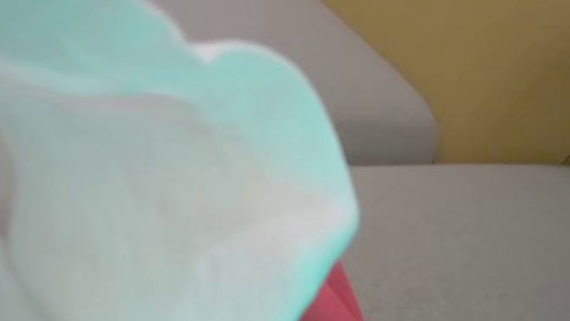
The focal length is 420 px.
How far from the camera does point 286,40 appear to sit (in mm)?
740

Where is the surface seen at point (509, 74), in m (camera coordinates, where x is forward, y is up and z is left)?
(0.750, 0.134, -0.350)

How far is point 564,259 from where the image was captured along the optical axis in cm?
50.3

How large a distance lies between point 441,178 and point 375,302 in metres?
0.257

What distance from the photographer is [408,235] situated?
0.426m

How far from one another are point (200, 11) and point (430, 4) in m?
0.424

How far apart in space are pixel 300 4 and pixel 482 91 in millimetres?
392

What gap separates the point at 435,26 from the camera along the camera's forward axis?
2.751 feet

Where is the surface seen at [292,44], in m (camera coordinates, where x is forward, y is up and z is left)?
(0.739, 0.193, -0.010)

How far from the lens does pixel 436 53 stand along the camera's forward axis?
831 mm

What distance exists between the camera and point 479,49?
770 mm

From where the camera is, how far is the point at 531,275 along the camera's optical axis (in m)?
0.454

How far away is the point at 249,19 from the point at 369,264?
0.528 meters

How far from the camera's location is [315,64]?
2.345 feet

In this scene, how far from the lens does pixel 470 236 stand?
0.465 meters

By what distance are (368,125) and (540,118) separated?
0.326 metres

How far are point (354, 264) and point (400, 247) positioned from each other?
63mm

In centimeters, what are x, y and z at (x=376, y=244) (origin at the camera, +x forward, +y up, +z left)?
(39.7, -7.6, -8.0)
